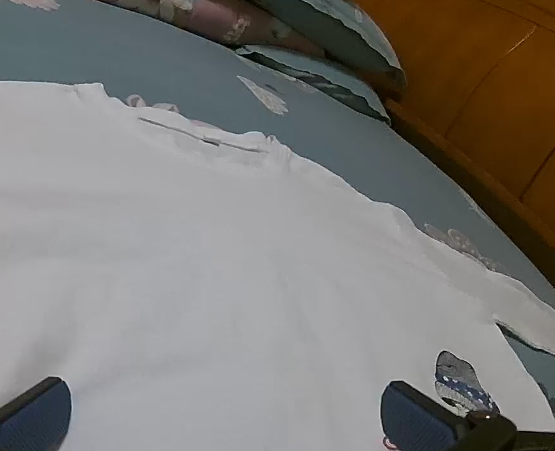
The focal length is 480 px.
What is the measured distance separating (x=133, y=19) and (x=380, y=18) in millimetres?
858

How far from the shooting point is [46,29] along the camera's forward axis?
0.470m

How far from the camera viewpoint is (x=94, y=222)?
22.5 centimetres

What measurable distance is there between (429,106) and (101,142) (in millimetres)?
1002

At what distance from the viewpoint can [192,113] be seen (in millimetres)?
450

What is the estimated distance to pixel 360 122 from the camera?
0.980 meters

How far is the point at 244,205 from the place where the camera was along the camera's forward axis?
1.093ft

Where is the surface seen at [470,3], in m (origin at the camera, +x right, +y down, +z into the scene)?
(0.543, -0.619, 1.146)

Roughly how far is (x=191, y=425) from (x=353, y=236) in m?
0.263

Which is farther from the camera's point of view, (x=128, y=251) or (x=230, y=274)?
(x=230, y=274)

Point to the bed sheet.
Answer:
[117, 32]

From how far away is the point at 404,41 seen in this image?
1250 millimetres

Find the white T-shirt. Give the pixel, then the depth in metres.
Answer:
(117, 250), 0.216 metres

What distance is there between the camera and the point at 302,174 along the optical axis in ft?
1.487

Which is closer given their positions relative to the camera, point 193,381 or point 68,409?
point 68,409

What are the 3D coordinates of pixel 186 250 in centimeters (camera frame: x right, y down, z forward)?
(-4.8, 1.3, 24.7)

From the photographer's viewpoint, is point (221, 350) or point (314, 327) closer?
point (221, 350)

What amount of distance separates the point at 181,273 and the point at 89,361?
80mm

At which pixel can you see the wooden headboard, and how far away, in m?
(552, 109), 0.879 m

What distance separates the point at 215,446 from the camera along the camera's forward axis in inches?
6.07
